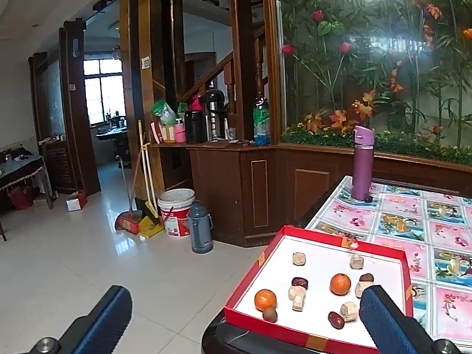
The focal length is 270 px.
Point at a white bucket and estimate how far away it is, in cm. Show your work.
Pixel: (175, 202)
Edges: (170, 237), (177, 188)
Apparent span = √((177 − 170)² + (237 − 188)²) = 49 px
Actual span ≈ 39.5 cm
Distance from the camera = focal length × actual span / apparent span = 270 × 39.5 / 49 = 217.7 cm
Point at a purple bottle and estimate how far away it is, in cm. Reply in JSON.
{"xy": [363, 136], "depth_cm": 69.3}
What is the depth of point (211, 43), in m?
4.888
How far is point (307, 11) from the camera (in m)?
1.315
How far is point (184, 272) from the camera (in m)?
1.708
